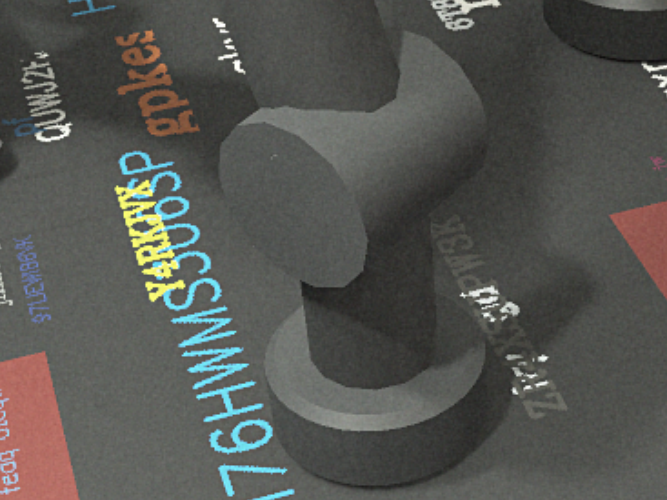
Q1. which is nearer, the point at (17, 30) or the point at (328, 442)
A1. the point at (328, 442)

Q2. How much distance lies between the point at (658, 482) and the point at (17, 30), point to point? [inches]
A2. 17 inches

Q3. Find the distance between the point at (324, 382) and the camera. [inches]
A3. 23 inches

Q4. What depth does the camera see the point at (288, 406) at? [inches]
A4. 23 inches

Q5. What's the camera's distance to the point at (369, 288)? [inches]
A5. 22 inches

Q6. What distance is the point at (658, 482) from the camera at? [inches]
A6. 23 inches

